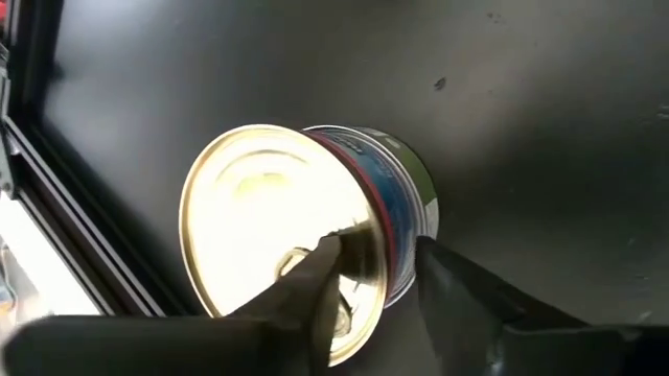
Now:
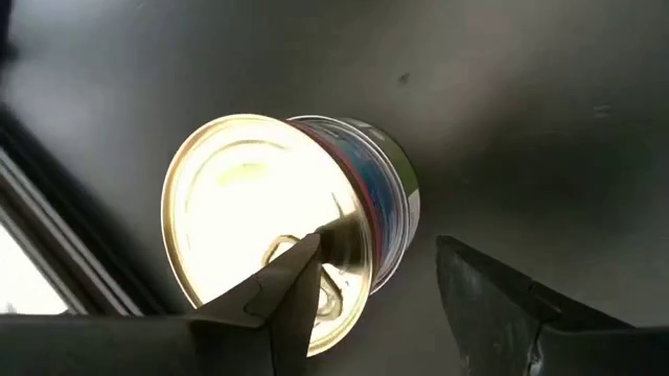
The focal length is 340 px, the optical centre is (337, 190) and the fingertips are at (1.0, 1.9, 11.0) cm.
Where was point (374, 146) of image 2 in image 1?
[390, 155]
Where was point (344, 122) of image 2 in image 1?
[360, 132]
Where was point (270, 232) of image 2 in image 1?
[283, 243]
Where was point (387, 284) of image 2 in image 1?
[403, 297]
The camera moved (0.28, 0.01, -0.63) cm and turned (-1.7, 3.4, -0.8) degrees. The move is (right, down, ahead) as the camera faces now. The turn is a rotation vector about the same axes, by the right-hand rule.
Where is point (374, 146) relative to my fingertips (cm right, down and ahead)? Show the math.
Match in image 1: (390, 155)
Lens distortion: small
Without the rotation = (390, 155) rotated by (1.7, -3.4, 0.8) degrees = (370, 146)
Disparity in x = 370 - 374 = -4 px, too small to triangulate
Depth: about 12.4 cm
Right of the camera = (x - centre x) * depth / focal length = (374 - 337) * 12.4 / 340 = 1.3 cm
Down from the camera = (y - centre y) * depth / focal length = (146 - 190) * 12.4 / 340 = -1.6 cm
Offset = (right, down, depth) - fingertips = (1.3, -1.6, 12.4) - (1.0, 1.9, 11.0) = (0.3, -3.5, 1.4) cm
Would the fingertips close on that exact spot? no
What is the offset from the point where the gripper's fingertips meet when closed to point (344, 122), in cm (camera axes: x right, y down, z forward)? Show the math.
Match in image 1: (360, 132)
Lens distortion: small
Without the rotation = (360, 132) rotated by (1.7, -3.4, 0.8) degrees = (341, 122)
Disparity in x = 341 - 344 = -3 px, too small to triangulate
Depth: about 15.1 cm
Right of the camera = (x - centre x) * depth / focal length = (344 - 337) * 15.1 / 340 = 0.3 cm
Down from the camera = (y - centre y) * depth / focal length = (122 - 190) * 15.1 / 340 = -3.0 cm
Offset = (right, down, depth) - fingertips = (0.3, -3.0, 15.1) - (1.0, 1.9, 11.0) = (-0.7, -4.9, 4.1) cm
Would the fingertips close on that exact spot? no
